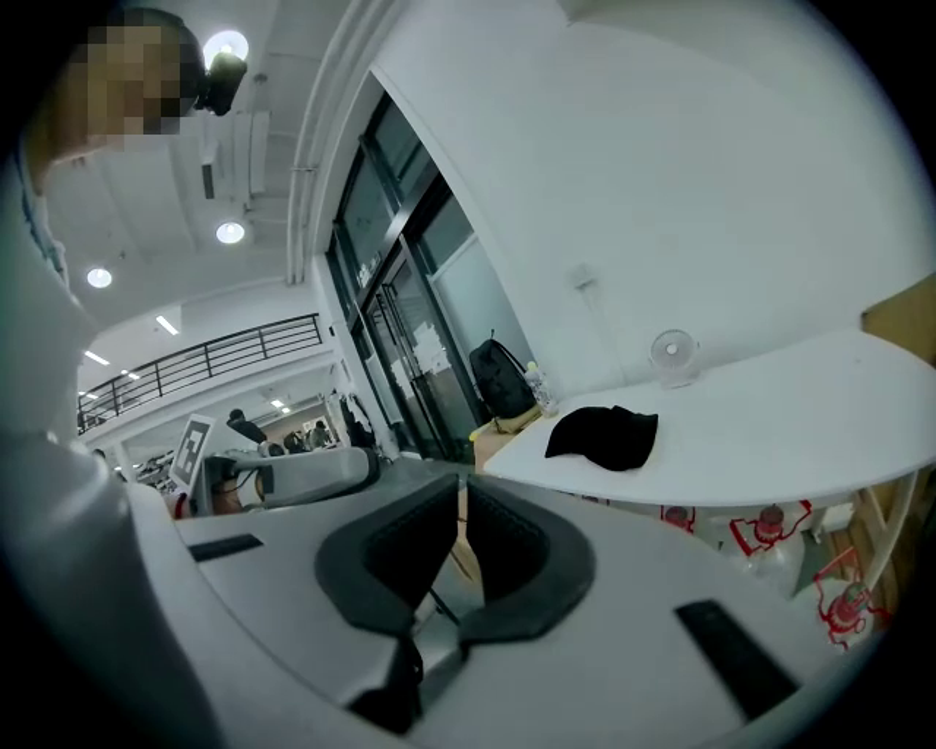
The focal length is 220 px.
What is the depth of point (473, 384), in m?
2.133
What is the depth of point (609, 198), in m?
0.652
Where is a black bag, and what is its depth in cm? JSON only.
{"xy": [499, 373], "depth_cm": 105.6}
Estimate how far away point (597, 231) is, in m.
0.738
